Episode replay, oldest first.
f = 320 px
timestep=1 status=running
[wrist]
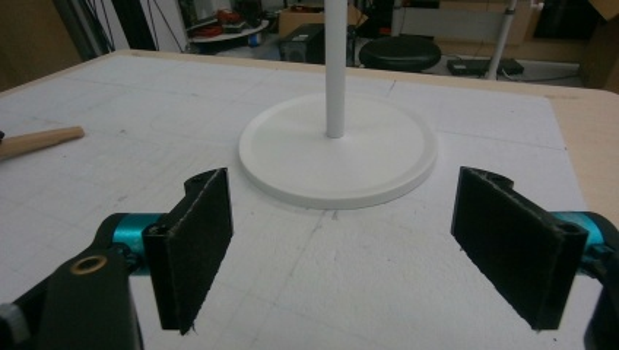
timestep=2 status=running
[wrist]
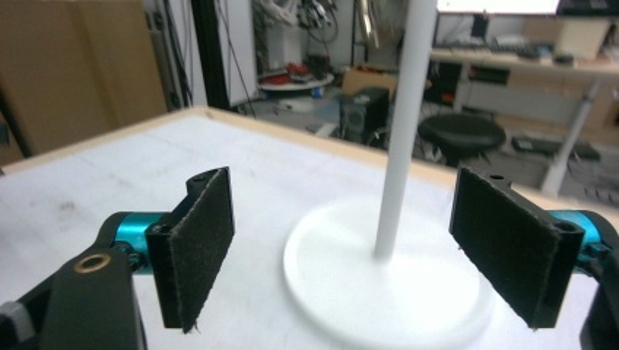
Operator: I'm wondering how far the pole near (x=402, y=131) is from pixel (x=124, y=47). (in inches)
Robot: 77.3
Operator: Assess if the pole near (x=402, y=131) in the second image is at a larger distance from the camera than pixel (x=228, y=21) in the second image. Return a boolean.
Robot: False
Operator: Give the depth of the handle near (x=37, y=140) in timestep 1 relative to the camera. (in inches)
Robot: 14.5
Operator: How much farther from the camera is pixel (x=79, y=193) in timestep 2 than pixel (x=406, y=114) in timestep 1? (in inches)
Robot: 3.4
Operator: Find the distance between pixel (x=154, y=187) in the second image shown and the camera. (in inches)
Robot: 18.5
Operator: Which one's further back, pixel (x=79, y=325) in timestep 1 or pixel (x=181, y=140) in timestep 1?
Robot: pixel (x=181, y=140) in timestep 1
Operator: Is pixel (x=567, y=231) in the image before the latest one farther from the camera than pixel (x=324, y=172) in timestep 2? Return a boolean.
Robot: False
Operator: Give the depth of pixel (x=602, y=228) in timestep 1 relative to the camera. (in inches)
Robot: 2.8
